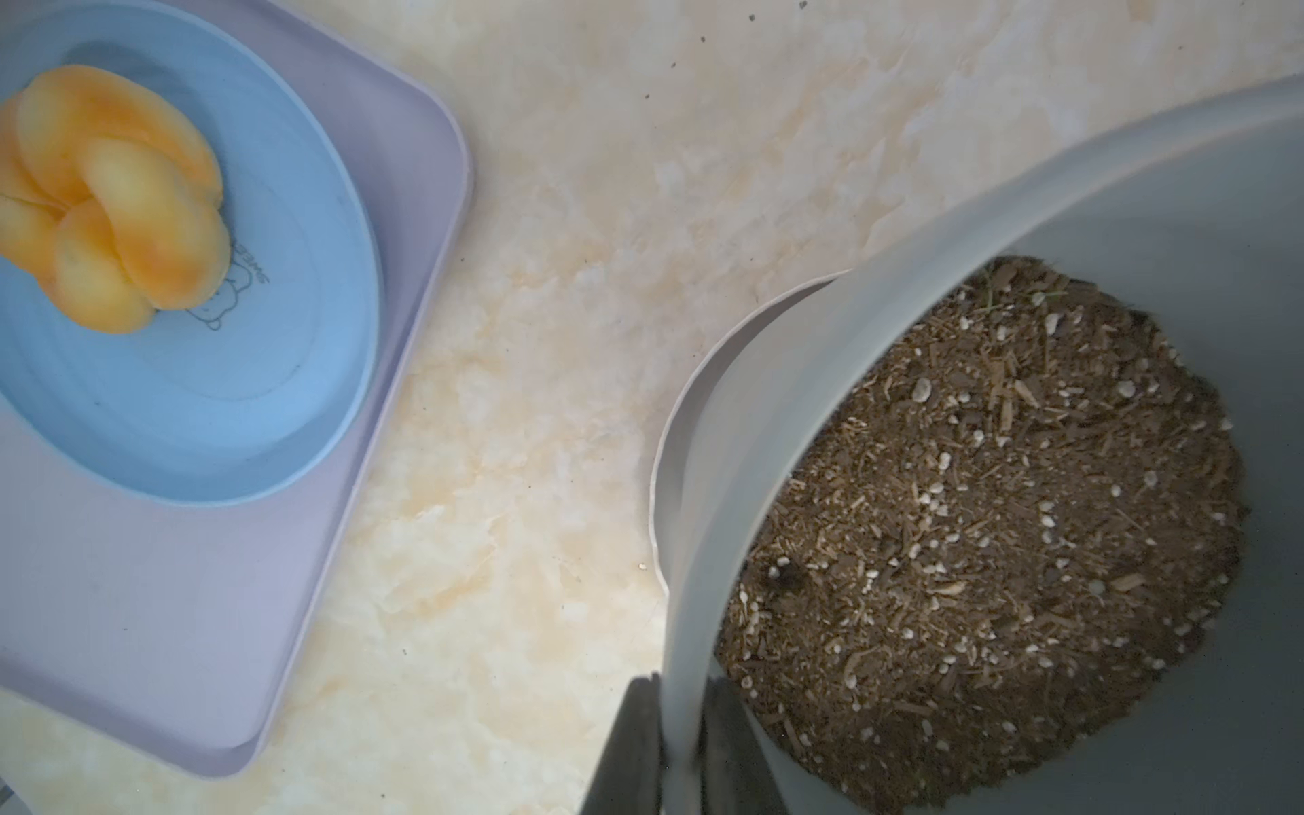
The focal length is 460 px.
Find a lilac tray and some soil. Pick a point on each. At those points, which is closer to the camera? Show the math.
Lilac tray: at (156, 604), depth ~ 25.3 cm
Soil: at (993, 558), depth ~ 14.2 cm
Comparison: 14.2 < 25.3
Answer: soil
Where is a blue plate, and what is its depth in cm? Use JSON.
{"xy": [201, 409], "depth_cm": 22.8}
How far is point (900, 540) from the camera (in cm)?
14.3
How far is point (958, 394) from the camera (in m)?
0.13
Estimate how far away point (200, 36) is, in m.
0.18
